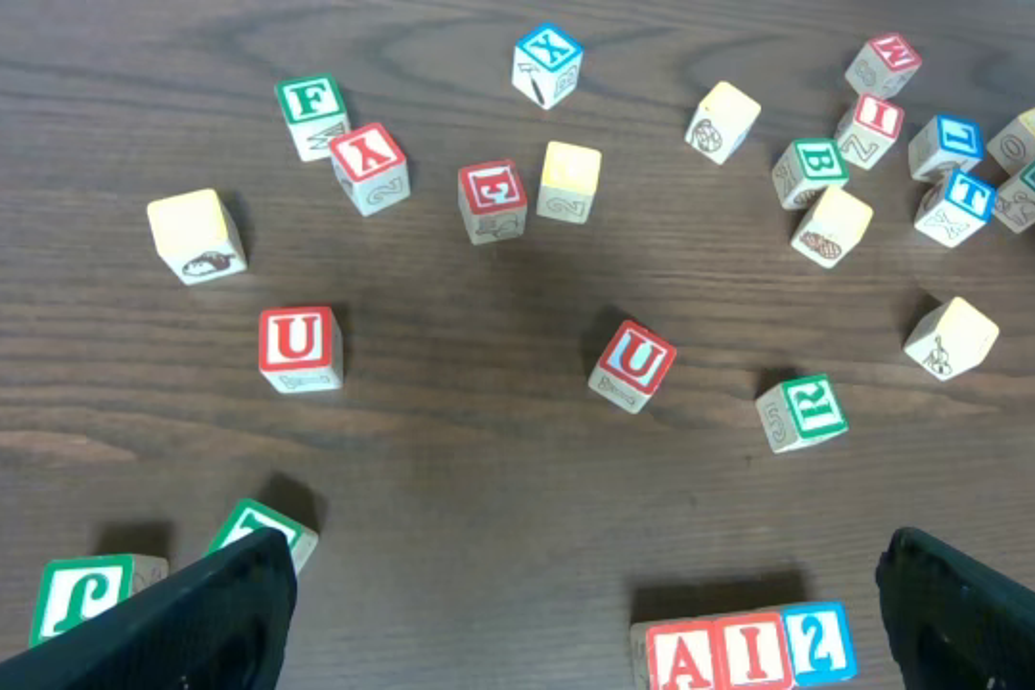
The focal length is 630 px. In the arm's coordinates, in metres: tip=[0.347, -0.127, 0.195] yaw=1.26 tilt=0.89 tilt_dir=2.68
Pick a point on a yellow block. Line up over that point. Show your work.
Yellow block: pixel (574, 161)
Spot straight below the gripper: (495, 604)
Gap right in the picture ≈ 0.026 m
Gap up in the picture ≈ 0.220 m
Picture right, in the arm's axes = (cos(yaw), sin(yaw)) = (cos(1.26), sin(1.26)) = (0.306, 0.952)
Picture up, in the arm's axes = (-sin(yaw), cos(yaw)) = (-0.952, 0.306)
Move = gap right × picture right + gap up × picture up = 0.026 × (0.306, 0.952) + 0.220 × (-0.952, 0.306) = (-0.201, 0.092) m
New position = tip + move = (0.347, -0.127) + (-0.201, 0.092) = (0.146, -0.035) m
Length of the move = √((-0.201)² + 0.092²) = 0.221 m
Already lined up (within 0.02 m)? 0.221 ≥ 0.02, so no
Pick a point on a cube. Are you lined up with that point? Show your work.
Cube: pixel (298, 332)
Spot straight below the gripper: (495, 604)
Gap right in the picture ≈ -0.097 m
Gap up in the picture ≈ 0.110 m
Picture right, in the arm's axes = (cos(yaw), sin(yaw)) = (cos(1.26), sin(1.26)) = (0.306, 0.952)
Picture up, in the arm's axes = (-sin(yaw), cos(yaw)) = (-0.952, 0.306)
Move = gap right × picture right + gap up × picture up = -0.097 × (0.306, 0.952) + 0.110 × (-0.952, 0.306) = (-0.134, -0.059) m
New position = tip + move = (0.347, -0.127) + (-0.134, -0.059) = (0.213, -0.186) m
Length of the move = √((-0.134)² + (-0.059)²) = 0.146 m
Lined up (within 0.02 m)? 0.146 ≥ 0.02, so no
